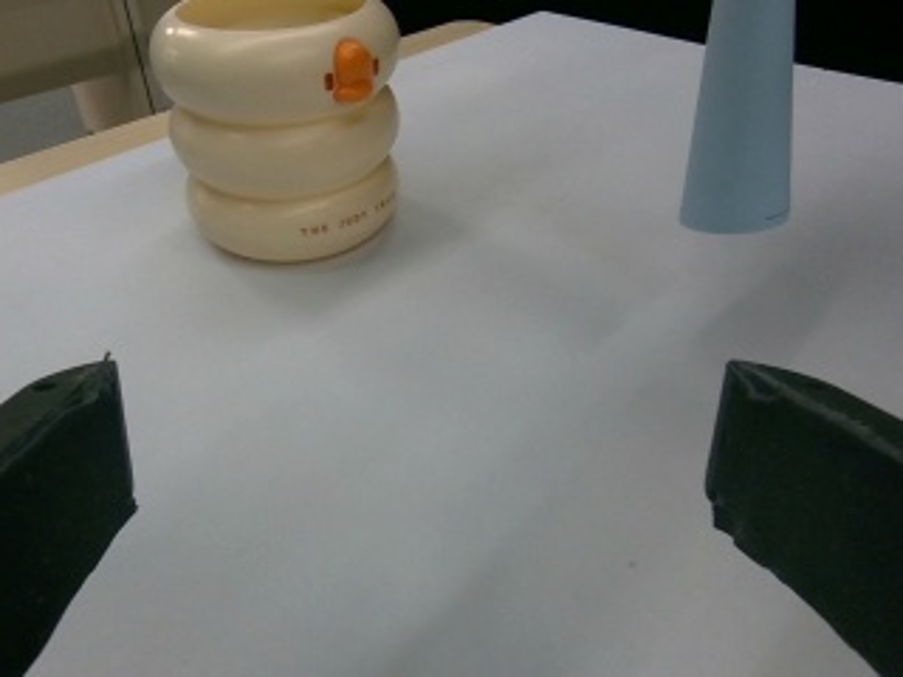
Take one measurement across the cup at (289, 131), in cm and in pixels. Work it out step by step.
Actual span ≈ 9.7 cm
Edge pixels: (170, 131), (396, 131)
Span in pixels = 396 - 170 = 226 px
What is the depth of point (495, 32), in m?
0.56
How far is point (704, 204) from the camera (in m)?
0.19
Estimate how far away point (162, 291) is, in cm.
27.9
